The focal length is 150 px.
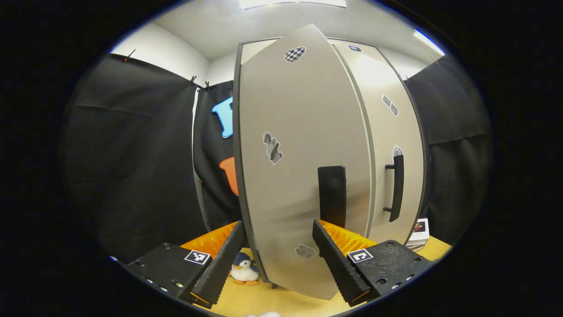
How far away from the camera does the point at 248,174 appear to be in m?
0.28

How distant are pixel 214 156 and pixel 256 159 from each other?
68.7 centimetres

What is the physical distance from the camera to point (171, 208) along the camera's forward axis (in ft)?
1.82

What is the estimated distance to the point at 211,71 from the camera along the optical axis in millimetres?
1257

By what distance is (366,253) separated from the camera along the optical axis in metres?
0.06

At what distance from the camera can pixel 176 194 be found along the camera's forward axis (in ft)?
2.02

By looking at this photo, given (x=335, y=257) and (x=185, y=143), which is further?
(x=185, y=143)

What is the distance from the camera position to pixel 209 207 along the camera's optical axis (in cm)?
84.0

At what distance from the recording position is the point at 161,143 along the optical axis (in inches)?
21.71

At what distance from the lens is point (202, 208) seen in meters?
0.82

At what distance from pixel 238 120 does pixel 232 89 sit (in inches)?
30.24

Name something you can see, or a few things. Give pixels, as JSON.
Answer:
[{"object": "small penguin toy", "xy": [244, 271]}]

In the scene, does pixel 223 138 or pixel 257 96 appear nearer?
pixel 257 96

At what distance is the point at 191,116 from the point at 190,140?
19.3 cm

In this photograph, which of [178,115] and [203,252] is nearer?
[203,252]

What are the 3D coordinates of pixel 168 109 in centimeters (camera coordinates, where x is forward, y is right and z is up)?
(58.6, -65.3, 32.4)

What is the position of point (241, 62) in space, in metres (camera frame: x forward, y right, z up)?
(0.304, -0.112, 0.306)

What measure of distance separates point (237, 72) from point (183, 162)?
682mm
